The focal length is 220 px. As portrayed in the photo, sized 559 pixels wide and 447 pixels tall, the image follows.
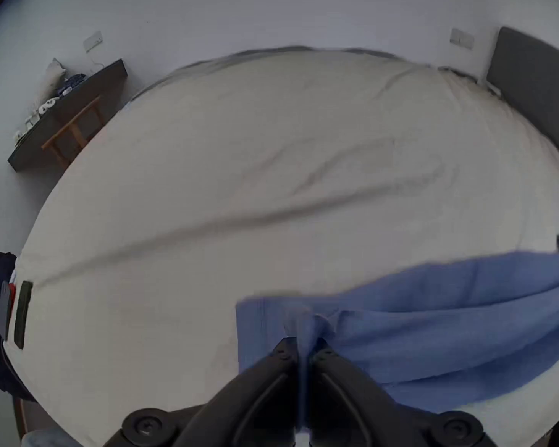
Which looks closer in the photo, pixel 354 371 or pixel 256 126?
pixel 354 371

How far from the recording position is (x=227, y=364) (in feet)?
0.52

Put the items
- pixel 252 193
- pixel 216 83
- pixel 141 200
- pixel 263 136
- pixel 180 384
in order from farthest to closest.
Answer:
pixel 216 83
pixel 263 136
pixel 141 200
pixel 252 193
pixel 180 384

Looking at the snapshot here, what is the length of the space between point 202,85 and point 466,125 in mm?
814

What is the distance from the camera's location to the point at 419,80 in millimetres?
582

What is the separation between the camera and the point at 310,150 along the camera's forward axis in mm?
321

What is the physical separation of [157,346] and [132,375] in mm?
50

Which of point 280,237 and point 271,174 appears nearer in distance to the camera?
point 280,237

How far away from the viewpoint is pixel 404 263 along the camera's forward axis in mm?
195

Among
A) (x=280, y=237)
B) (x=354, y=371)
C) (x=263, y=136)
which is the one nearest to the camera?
(x=354, y=371)

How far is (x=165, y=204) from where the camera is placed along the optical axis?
0.29 m

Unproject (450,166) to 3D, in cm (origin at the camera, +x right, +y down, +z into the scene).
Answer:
(28.0, -10.5, 28.1)

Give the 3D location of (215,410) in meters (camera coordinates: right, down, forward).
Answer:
(-0.022, 0.057, 0.049)

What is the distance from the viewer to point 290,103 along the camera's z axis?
17.43 inches

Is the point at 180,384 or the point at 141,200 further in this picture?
the point at 141,200

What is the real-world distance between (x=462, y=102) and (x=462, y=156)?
424 mm

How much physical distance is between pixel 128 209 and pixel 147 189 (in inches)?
1.78

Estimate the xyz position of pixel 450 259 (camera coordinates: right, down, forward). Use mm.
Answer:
(189, 36, 188)

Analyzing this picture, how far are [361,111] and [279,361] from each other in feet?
1.54

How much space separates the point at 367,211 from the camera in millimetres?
240

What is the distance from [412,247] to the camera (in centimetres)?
20.4

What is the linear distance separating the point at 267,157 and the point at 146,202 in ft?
0.65

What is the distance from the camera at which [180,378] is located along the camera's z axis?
0.15m
